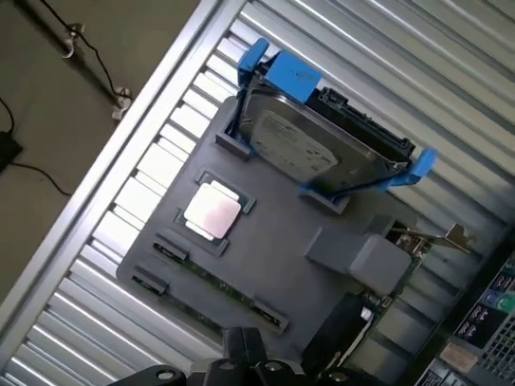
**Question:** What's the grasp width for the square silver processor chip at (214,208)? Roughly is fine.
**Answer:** Around 0.04 m, I'd say.

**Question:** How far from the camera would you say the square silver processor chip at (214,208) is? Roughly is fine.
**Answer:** That's 0.34 m.

